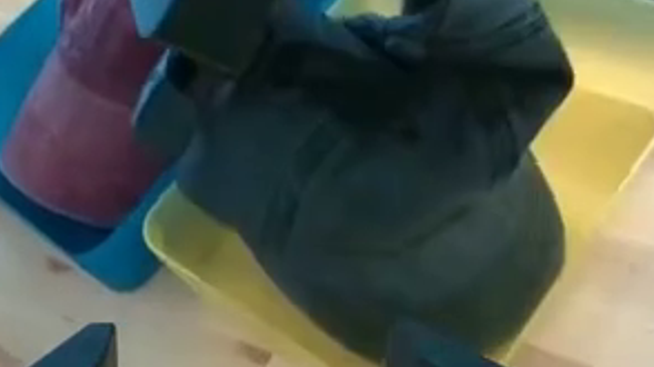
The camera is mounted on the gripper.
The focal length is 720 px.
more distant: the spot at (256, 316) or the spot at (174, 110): The spot at (256, 316).
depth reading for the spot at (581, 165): 436 mm.
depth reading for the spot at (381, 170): 312 mm.
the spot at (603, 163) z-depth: 434 mm.
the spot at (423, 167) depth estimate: 312 mm.
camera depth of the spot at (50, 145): 420 mm.
